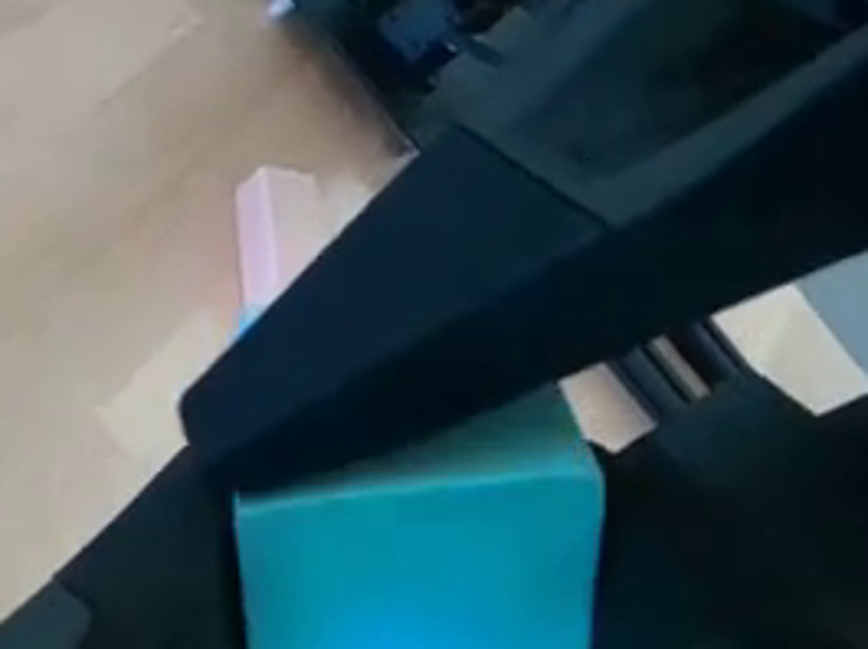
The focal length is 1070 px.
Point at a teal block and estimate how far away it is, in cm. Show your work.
Location: (414, 568)
Opposite edges: (245, 599), (598, 548)
Apparent span = sqrt((598 - 245)**2 + (599 - 548)**2) = 357 px
Actual span ~ 2.9 cm
Depth = focal length * actual span / apparent span = 1070 * 2.9 / 357 = 8.7 cm
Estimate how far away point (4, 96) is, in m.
0.454
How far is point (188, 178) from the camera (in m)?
0.492
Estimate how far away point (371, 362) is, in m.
0.086
